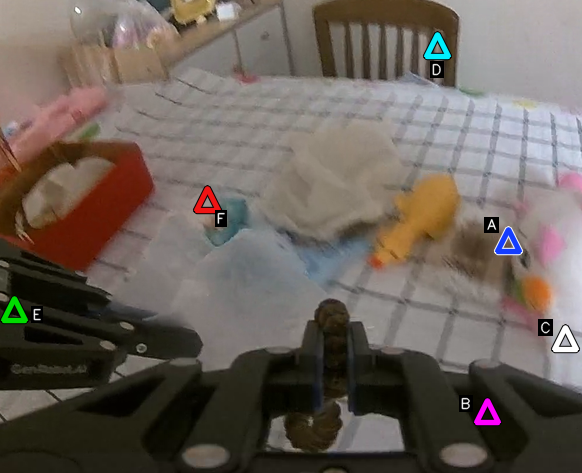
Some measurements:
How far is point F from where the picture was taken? 48 centimeters
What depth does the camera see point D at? 105 centimeters
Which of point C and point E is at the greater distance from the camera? Point C
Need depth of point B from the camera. 7 centimeters
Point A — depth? 30 centimeters
